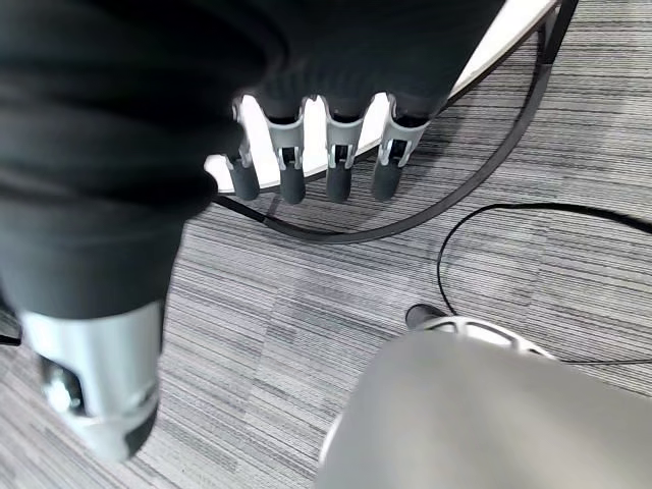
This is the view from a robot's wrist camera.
1. Point (641, 330) is less than 860 millimetres from camera, true?
A) No B) Yes
B
2. Q: distance between point (139, 133) and point (268, 355)?
A) 978 millimetres B) 227 millimetres C) 601 millimetres D) 369 millimetres
C
3. Check: point (505, 177) nearer than 1000 millimetres to camera?
A) Yes B) No
A
4. Looking at this photo, what's the depth of point (139, 133)?
A) 93 millimetres B) 186 millimetres C) 47 millimetres D) 24 millimetres
C
5. the depth at point (62, 360)?
A) 108 millimetres B) 58 millimetres
B
6. Range to point (576, 108)?
A) 1139 millimetres B) 1793 millimetres C) 724 millimetres D) 460 millimetres
D
7. How far would I have to move to get from point (505, 177) to point (576, 108) in a straight line?
A) 74 millimetres B) 130 millimetres C) 43 millimetres D) 24 millimetres
B
8. Let me know the depth of point (403, 205).
A) 542 millimetres B) 279 millimetres
A
